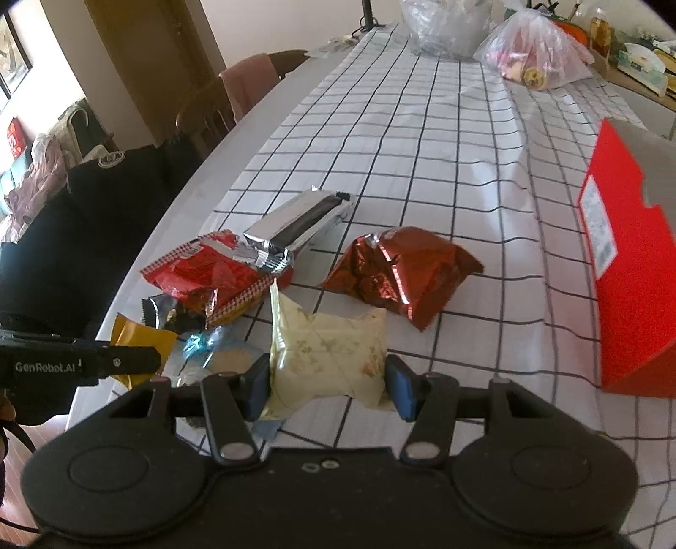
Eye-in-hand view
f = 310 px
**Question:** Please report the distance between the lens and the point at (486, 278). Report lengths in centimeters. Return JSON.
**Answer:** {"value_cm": 23.0}

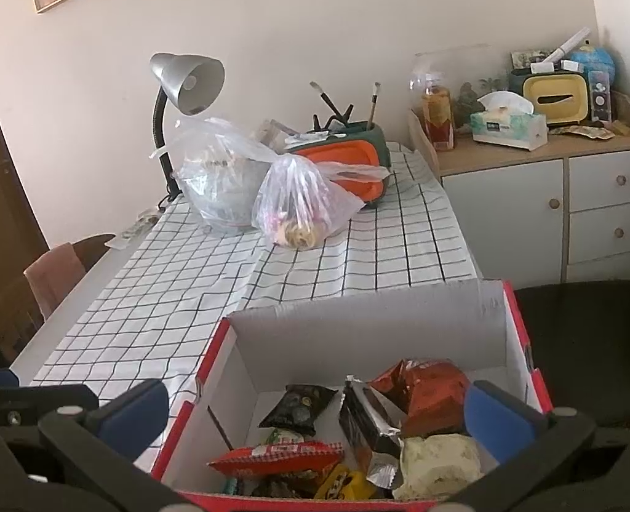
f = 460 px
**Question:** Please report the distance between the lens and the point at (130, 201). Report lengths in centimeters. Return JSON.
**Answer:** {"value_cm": 134.5}

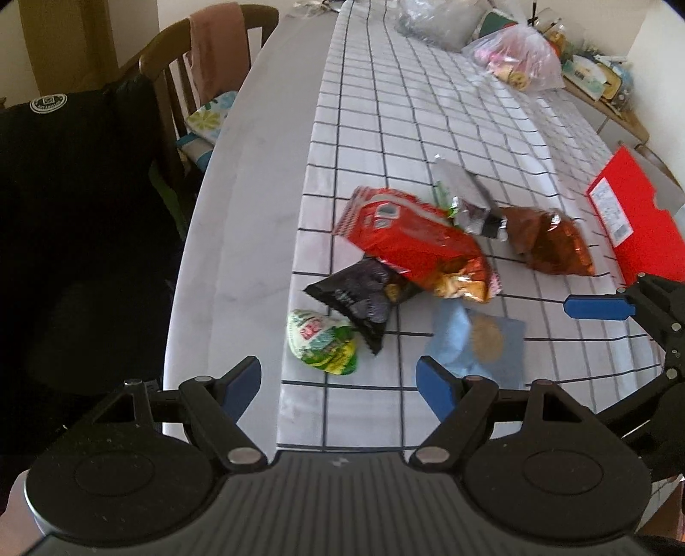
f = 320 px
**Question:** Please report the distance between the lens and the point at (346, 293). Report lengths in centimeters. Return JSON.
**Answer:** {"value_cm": 18.8}

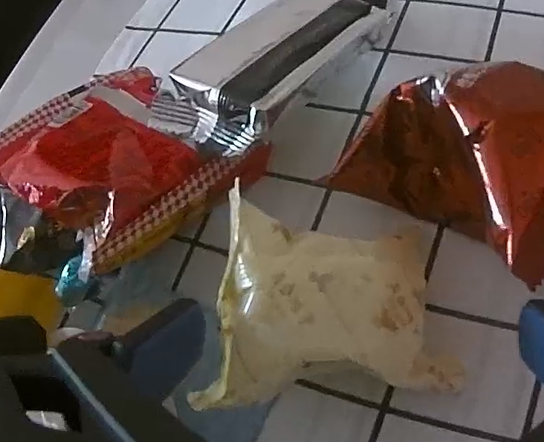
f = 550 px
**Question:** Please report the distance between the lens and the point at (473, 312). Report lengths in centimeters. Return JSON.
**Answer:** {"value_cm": 17.9}

